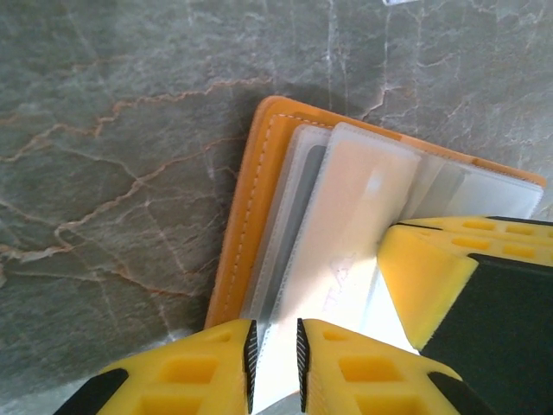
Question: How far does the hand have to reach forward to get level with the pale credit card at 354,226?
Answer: 27 mm

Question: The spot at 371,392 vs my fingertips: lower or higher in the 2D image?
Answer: lower

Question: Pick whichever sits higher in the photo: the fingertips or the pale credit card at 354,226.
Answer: the pale credit card at 354,226

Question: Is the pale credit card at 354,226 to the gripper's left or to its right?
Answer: right

